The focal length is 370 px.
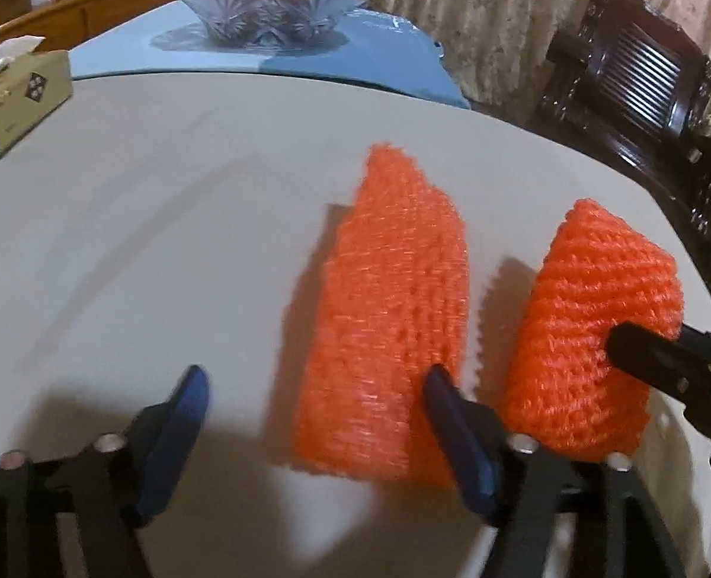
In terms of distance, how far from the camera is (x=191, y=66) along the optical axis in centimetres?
28.9

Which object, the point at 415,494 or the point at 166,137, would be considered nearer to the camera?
the point at 415,494

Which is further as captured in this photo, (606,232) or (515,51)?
(515,51)

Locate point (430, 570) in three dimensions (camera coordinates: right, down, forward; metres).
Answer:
(0.027, 0.091, 0.091)

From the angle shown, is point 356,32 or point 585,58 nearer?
point 356,32

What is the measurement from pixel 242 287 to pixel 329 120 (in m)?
0.16

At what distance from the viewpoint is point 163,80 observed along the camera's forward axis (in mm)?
266

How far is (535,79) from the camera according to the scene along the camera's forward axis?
1534mm

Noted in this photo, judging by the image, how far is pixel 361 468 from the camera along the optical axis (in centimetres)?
9.8

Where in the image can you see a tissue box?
[9, 109]

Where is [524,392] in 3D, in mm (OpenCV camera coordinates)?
(55, 33, 105)

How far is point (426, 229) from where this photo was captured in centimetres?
14.9

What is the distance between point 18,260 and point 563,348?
0.790 ft

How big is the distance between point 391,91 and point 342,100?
73 mm

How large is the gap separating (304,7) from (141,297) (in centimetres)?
35.2

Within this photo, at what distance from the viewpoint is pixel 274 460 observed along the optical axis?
0.11 m

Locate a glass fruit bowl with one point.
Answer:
(273, 8)

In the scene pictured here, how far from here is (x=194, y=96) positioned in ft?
0.81

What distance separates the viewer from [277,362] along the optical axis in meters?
0.13
